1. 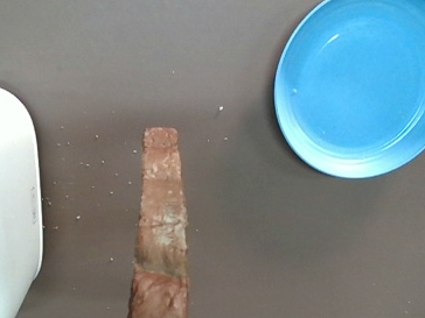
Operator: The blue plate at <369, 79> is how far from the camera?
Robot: By my estimate, the blue plate at <369, 79> is 50.3cm from the camera.
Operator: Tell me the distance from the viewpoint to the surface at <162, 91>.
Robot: In camera coordinates, the surface at <162, 91> has a depth of 47.9cm.
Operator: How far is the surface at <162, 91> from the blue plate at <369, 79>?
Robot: The estimated distance from the blue plate at <369, 79> to the surface at <162, 91> is 22.1cm.
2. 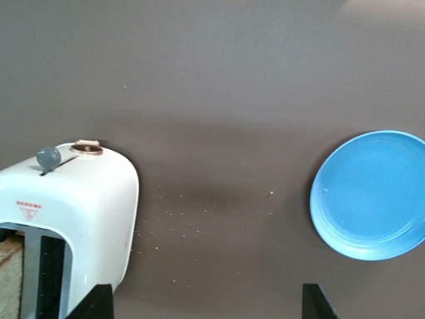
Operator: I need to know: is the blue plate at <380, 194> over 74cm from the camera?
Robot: No
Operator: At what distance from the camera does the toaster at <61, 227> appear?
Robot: The toaster at <61, 227> has a depth from the camera of 32.4cm.
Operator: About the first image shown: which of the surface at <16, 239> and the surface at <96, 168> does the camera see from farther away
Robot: For the surface at <16, 239> versus the surface at <96, 168>, the deeper object is the surface at <96, 168>.
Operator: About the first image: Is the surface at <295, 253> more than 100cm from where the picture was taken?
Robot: No
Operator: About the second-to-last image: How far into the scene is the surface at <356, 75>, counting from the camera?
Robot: The camera is separated from the surface at <356, 75> by 50.0cm.
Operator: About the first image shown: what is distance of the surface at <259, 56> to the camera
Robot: The surface at <259, 56> is at a depth of 48.6cm.
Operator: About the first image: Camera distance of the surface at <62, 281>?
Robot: The camera sees the surface at <62, 281> at a depth of 51.5cm.
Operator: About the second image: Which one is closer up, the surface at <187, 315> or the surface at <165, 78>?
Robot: From the camera's viewpoint, the closer of the surface at <187, 315> and the surface at <165, 78> is the surface at <165, 78>.
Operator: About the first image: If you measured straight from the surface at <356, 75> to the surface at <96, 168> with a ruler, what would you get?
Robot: Measured in 3D, the distance from the surface at <356, 75> to the surface at <96, 168> is 29.6cm.
